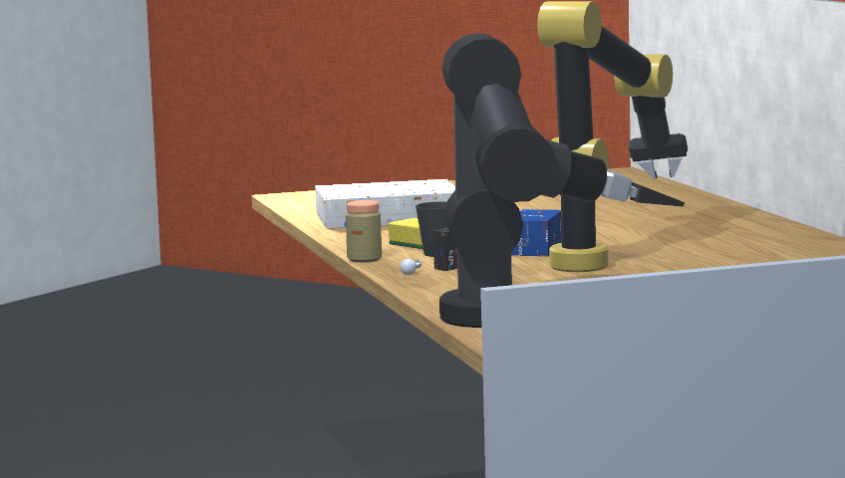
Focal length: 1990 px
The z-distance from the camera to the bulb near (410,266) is 3.3 m.
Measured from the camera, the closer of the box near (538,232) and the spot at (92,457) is the box near (538,232).
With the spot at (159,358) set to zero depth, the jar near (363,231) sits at -2.5 m.
